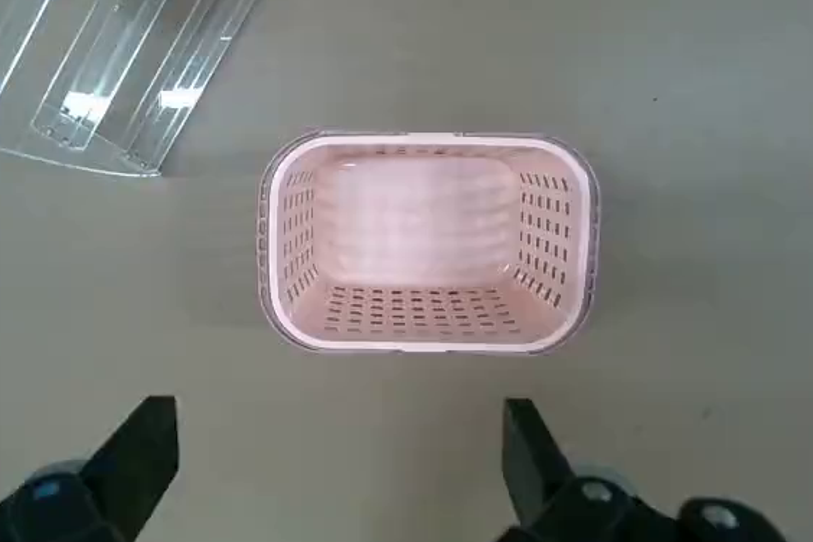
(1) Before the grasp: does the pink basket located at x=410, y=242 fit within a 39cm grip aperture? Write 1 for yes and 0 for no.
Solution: 1
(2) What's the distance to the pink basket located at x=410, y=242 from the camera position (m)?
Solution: ~0.667m
